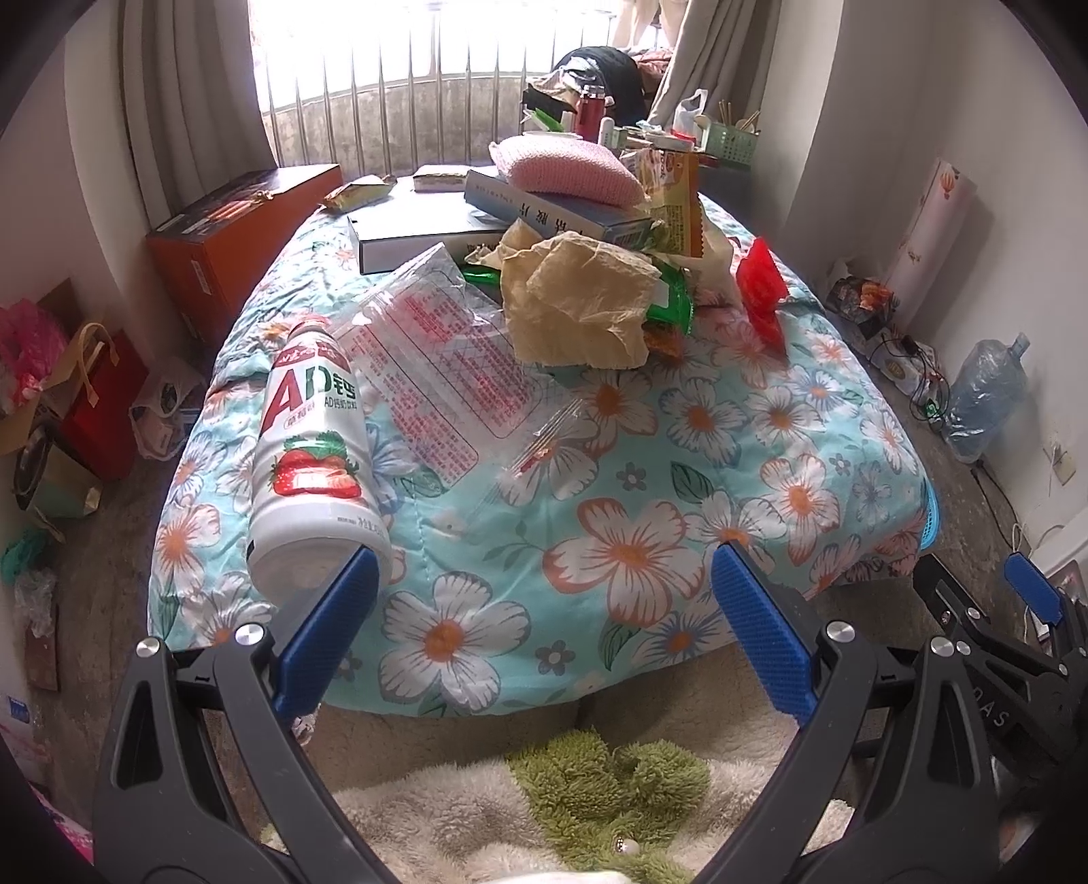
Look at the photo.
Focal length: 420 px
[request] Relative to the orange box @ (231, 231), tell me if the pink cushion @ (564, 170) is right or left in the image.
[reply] Right
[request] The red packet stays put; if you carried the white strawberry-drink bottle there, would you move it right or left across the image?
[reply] Right
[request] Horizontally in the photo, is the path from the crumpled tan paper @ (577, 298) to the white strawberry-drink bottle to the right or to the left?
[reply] Left
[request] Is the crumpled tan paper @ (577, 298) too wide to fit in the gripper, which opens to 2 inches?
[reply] Yes
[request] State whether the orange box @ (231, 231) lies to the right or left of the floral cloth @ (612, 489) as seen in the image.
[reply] Left
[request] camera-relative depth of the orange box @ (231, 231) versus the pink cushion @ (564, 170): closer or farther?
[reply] Farther
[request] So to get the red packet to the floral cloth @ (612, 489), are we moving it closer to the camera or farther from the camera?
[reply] Closer
